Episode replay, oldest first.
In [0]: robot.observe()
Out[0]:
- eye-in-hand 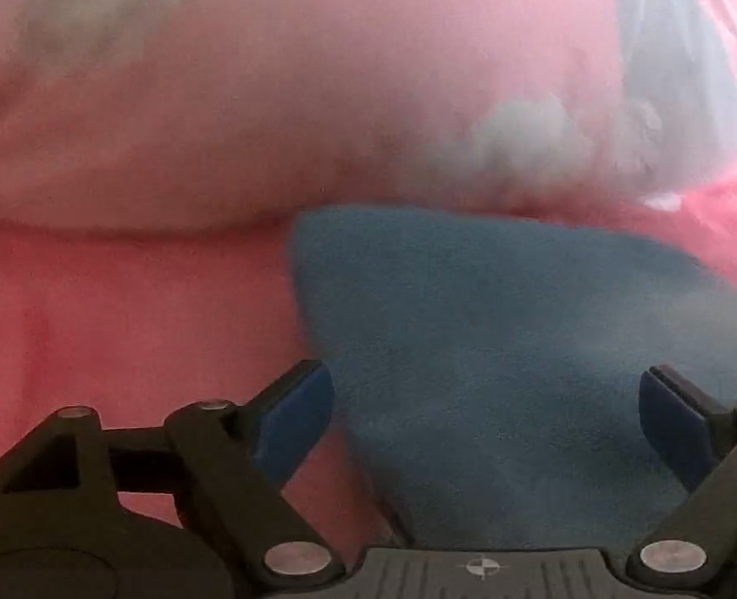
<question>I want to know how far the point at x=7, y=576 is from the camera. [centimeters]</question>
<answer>Approx. 6 centimeters</answer>
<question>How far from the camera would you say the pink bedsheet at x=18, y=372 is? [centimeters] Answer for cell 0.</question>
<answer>Approx. 19 centimeters</answer>
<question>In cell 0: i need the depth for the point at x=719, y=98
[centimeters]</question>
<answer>Approx. 36 centimeters</answer>
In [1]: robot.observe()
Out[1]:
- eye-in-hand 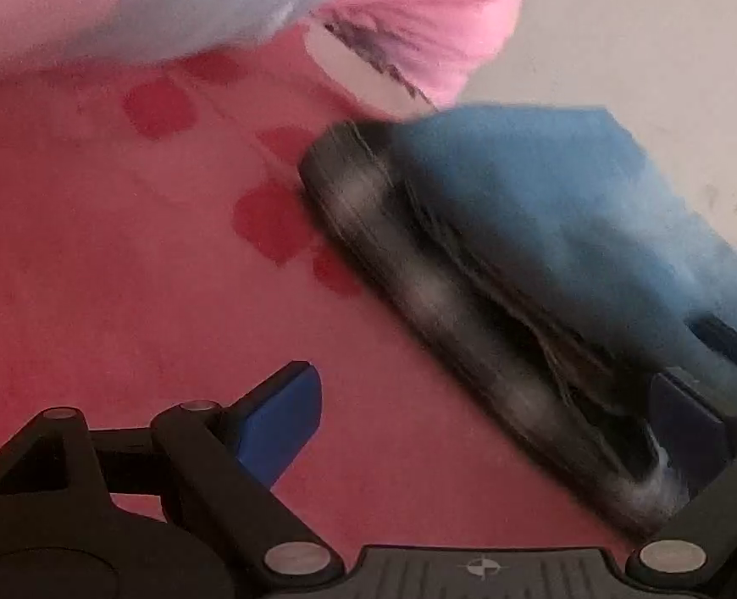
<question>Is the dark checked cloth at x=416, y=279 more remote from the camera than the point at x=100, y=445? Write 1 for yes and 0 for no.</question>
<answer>1</answer>
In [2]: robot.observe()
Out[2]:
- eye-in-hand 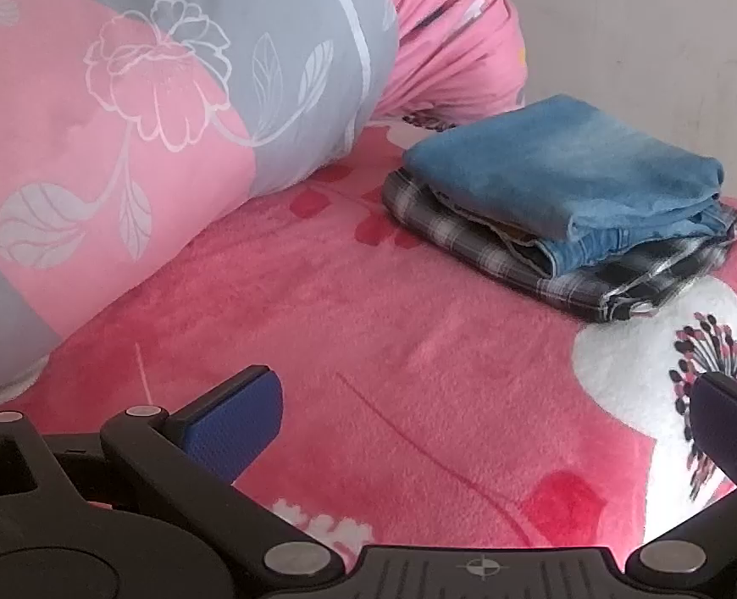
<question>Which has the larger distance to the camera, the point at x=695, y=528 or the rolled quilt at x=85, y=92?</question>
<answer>The rolled quilt at x=85, y=92</answer>
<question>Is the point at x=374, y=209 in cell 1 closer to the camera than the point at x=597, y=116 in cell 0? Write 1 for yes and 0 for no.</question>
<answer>1</answer>
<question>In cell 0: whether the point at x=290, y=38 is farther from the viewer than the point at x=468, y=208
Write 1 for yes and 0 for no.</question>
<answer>0</answer>
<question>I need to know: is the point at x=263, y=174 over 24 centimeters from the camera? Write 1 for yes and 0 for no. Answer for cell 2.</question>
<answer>1</answer>
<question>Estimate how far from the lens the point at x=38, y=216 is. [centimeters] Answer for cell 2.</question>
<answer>Approx. 32 centimeters</answer>
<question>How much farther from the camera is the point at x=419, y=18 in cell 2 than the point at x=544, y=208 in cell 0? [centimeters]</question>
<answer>26 centimeters</answer>
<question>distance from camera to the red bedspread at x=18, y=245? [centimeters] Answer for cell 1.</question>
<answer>Approx. 18 centimeters</answer>
